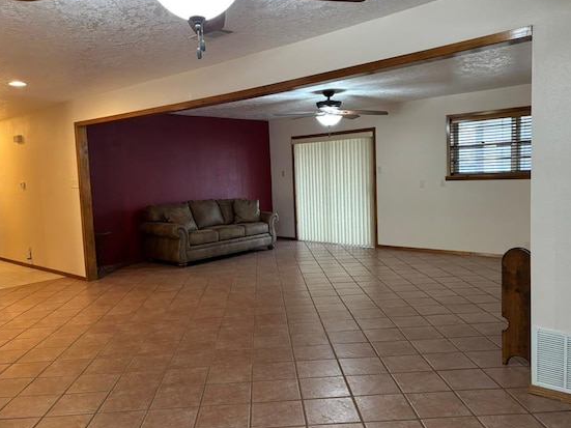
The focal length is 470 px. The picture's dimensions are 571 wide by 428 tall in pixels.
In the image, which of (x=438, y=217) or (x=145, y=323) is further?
(x=438, y=217)

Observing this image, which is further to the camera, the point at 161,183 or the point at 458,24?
the point at 161,183

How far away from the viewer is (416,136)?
23.5 ft

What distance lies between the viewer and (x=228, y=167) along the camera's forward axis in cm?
861

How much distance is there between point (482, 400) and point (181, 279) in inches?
162

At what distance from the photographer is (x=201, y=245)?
6.84 m

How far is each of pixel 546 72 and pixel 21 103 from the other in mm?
5789

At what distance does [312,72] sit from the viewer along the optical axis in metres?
3.59

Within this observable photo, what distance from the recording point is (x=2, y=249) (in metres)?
7.82

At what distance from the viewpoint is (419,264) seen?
20.6ft

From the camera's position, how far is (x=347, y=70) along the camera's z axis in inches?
132

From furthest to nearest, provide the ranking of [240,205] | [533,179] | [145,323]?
1. [240,205]
2. [145,323]
3. [533,179]

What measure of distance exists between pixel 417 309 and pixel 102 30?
3443 mm

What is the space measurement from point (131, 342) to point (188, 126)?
4.87 metres

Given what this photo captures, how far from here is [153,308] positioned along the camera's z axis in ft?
15.5

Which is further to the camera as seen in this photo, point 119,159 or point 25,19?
point 119,159

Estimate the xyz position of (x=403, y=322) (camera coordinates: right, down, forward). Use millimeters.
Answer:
(1001, 923, 3994)

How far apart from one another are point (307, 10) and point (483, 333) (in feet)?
8.92

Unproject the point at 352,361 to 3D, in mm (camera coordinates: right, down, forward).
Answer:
(465, 1018, 3252)

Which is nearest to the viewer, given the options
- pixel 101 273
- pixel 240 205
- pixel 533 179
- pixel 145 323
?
pixel 533 179

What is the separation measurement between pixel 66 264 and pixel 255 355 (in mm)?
4130

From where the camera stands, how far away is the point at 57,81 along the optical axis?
15.3ft

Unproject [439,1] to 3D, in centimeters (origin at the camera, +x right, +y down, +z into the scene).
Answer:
(93, -129, 287)
